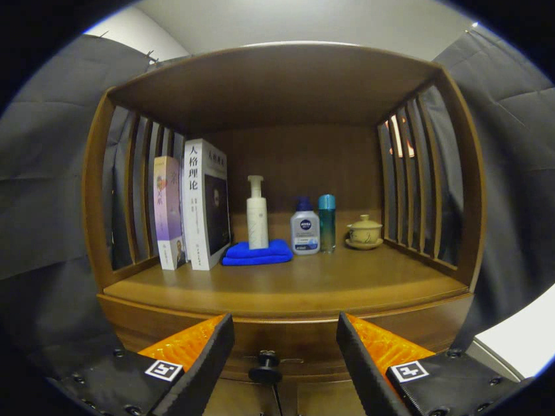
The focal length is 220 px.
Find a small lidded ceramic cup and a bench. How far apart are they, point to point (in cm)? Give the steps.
Small lidded ceramic cup: pixel (364, 232), depth ≈ 44.8 cm
Bench: pixel (286, 282), depth ≈ 30.2 cm
Difference across the image ≈ 18.4 cm
Depth difference = 44.8 − 30.2 = 14.6 cm
Distance = √(difference across the image² + depth difference²) = √(18.4² + 14.6²) = 23.5 cm
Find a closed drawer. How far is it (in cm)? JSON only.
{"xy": [286, 346], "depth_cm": 21.0}
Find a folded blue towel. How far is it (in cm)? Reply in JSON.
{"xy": [257, 253], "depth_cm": 39.7}
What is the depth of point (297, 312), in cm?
21.8
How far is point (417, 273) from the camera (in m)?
0.289
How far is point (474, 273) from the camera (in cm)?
19.9
